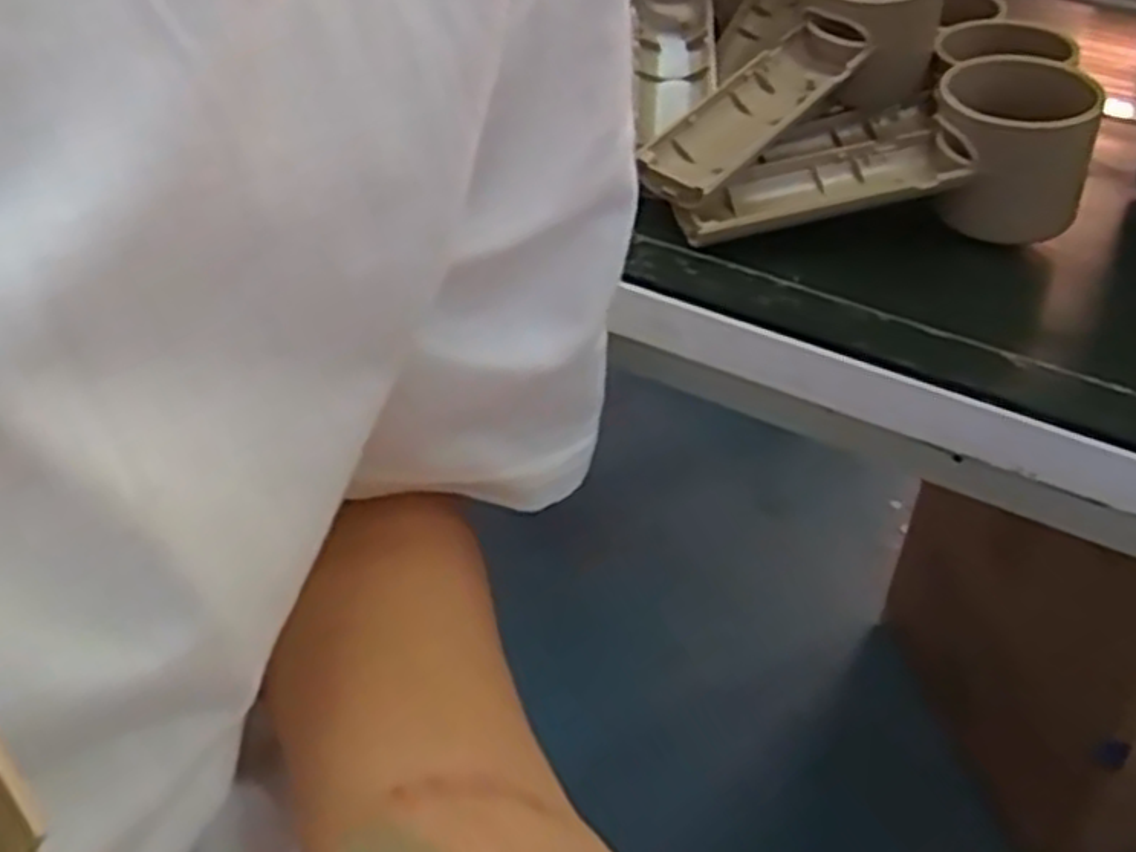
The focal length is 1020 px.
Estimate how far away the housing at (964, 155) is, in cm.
38.5
